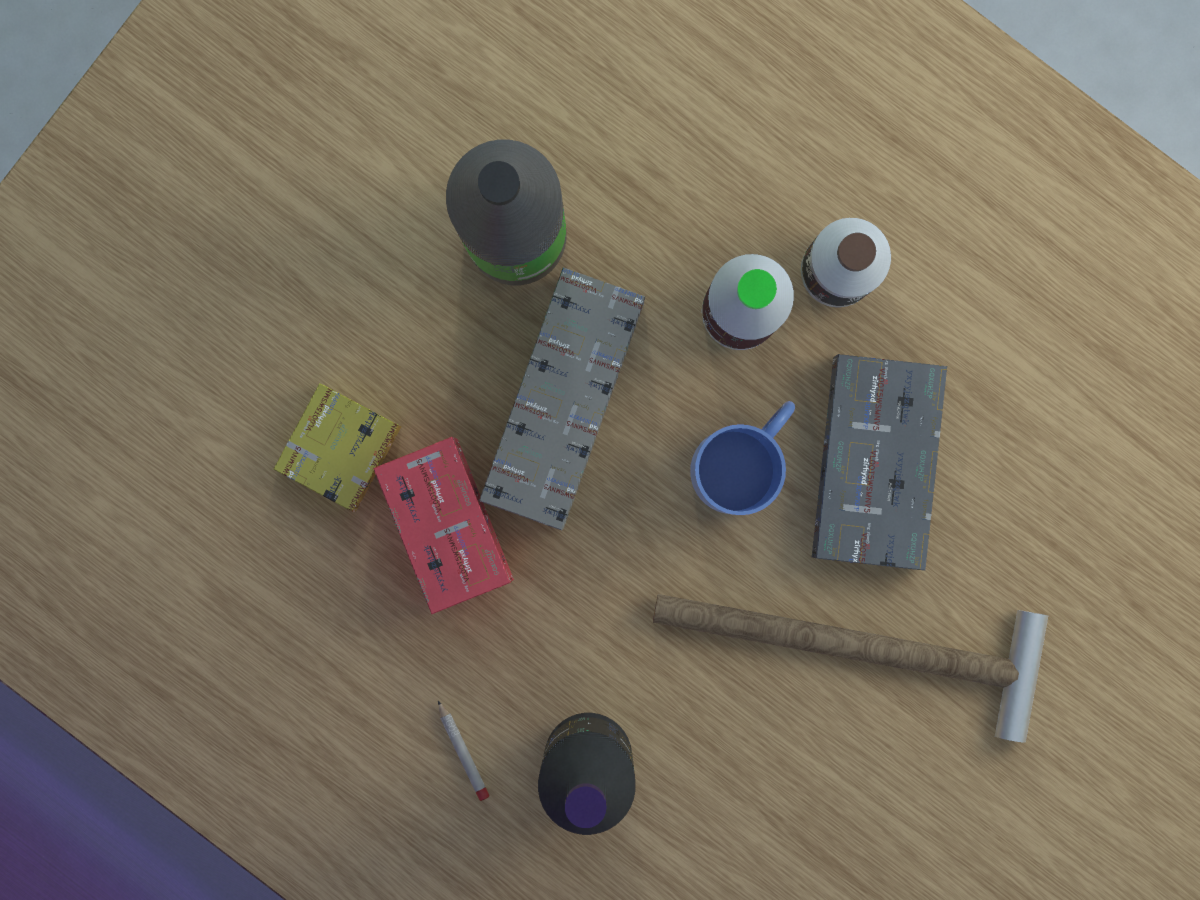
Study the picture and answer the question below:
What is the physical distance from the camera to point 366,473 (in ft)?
5.949

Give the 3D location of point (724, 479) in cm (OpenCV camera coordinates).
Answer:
(10.7, 2.5, 183.6)

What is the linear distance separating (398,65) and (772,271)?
1.322 feet

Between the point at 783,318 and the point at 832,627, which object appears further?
the point at 832,627

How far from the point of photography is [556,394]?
1767 millimetres

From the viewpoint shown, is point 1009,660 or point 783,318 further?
point 1009,660

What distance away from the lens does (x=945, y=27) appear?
184.9cm

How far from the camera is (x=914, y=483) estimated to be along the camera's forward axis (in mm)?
1801

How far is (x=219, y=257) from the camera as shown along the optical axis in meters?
1.845

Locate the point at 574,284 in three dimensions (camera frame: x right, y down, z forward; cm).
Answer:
(-2.1, -13.8, 176.9)

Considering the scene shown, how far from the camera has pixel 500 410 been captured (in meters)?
1.842

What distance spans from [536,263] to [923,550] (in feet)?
1.343

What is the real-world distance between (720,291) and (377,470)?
325mm

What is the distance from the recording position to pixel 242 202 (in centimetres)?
184.6

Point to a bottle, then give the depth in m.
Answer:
(845, 262), 1.703 m

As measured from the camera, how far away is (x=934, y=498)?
1840 millimetres

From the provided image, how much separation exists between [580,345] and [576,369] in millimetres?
20
